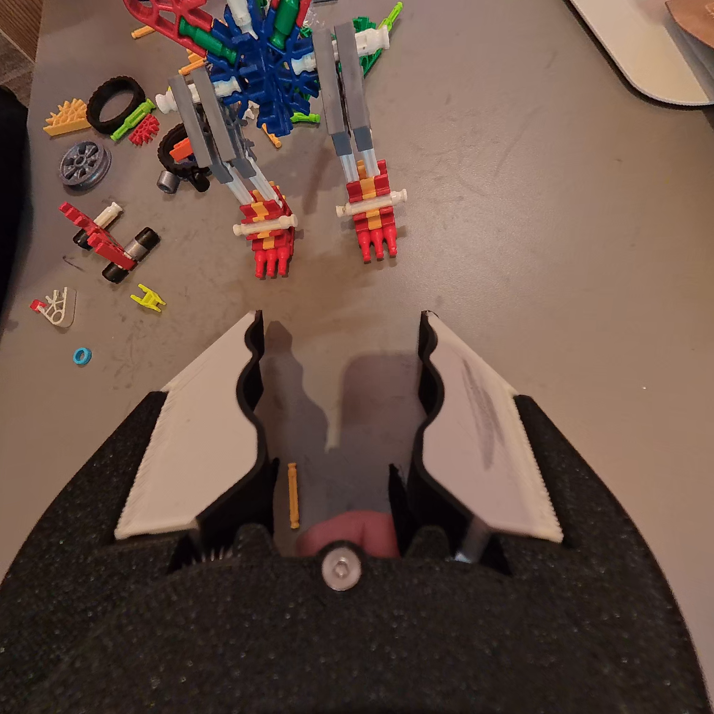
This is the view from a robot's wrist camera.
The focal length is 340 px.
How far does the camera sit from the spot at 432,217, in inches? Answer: 6.6 inches.
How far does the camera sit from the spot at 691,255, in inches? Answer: 5.5 inches.
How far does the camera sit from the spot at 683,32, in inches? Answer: 6.3 inches.
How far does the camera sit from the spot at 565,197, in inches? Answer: 6.1 inches.
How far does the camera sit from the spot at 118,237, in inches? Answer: 8.1 inches.
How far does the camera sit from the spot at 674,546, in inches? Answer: 4.7 inches.
